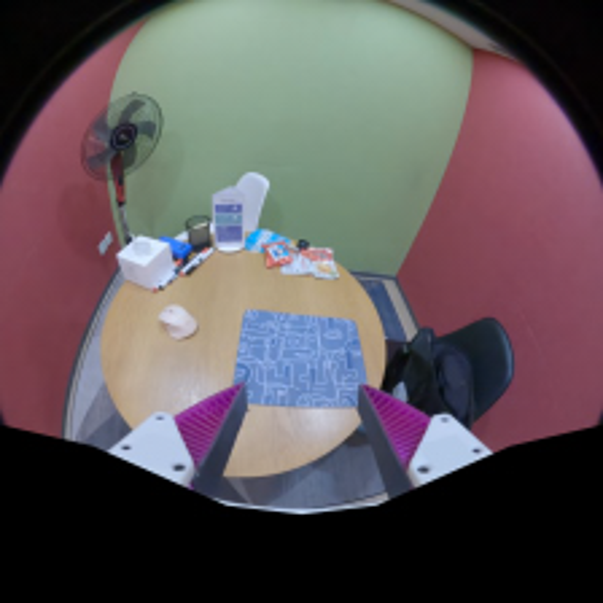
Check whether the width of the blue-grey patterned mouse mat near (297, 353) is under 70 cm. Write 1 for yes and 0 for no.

1

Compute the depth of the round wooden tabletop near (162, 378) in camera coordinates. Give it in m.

Roughly 0.425 m.

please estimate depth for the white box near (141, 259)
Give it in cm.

Roughly 52.8 cm.

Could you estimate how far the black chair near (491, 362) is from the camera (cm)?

Close to 61.3 cm.

